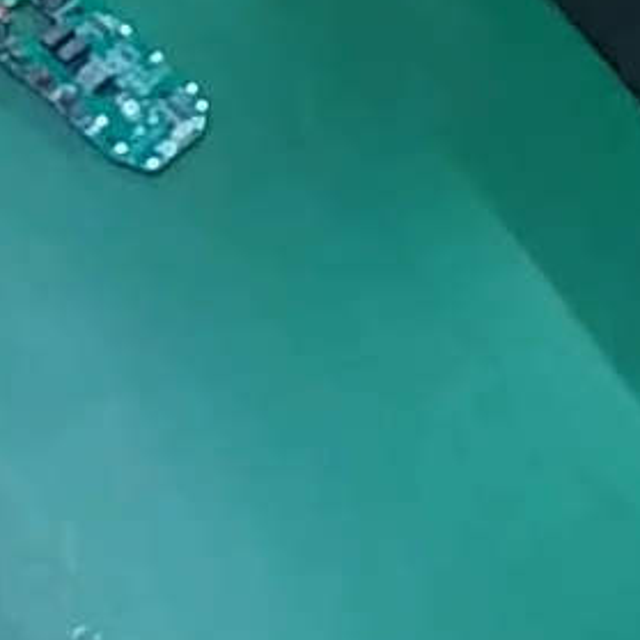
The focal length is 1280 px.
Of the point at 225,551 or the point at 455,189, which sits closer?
the point at 455,189

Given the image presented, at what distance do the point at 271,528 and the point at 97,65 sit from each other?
0.21 meters

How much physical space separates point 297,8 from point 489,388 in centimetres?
17.6

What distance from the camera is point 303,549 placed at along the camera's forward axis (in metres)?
0.56

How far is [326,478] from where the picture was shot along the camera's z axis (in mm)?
554

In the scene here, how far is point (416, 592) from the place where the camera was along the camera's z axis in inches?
21.92

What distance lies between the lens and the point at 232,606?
56.4 cm

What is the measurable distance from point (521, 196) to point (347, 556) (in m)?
0.17

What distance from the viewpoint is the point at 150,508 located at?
1.836ft

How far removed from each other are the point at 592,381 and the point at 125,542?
214 millimetres

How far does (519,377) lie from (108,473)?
0.18m

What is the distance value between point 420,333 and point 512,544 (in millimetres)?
100

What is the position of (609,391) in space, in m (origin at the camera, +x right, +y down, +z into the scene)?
(0.116, 0.029, 0.519)

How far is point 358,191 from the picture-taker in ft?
1.67

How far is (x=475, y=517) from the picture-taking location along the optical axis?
0.55 metres

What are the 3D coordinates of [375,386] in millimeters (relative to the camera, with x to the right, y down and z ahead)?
(23, 28, 540)

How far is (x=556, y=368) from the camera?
0.52 m

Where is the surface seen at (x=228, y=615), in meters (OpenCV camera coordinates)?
(-0.041, 0.132, 0.564)

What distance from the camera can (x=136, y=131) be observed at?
474 millimetres
